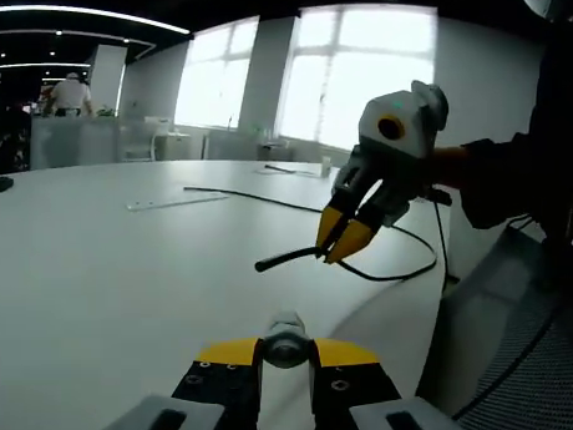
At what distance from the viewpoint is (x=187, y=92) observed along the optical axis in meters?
4.221

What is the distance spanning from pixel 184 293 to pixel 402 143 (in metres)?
0.288

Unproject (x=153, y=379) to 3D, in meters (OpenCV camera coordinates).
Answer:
(-0.108, 0.134, 0.164)

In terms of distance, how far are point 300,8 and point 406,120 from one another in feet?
11.788

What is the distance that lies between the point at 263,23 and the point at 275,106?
1417 mm

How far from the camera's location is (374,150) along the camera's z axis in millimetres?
259

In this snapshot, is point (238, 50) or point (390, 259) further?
point (238, 50)

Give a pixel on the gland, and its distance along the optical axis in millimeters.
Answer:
(287, 342), 110 millimeters

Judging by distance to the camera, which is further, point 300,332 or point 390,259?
point 390,259

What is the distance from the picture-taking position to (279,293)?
1.088 ft

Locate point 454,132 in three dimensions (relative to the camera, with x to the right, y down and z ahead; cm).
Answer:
(149.5, -74.1, 192.8)

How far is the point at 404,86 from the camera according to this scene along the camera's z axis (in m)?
2.176

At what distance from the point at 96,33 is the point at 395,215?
6.569m

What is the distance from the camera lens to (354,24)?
234.8 centimetres

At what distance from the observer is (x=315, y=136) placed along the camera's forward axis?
2.880m

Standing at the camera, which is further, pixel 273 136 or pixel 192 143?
pixel 192 143

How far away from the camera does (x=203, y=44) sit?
389.0 cm

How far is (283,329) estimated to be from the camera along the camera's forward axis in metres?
0.116
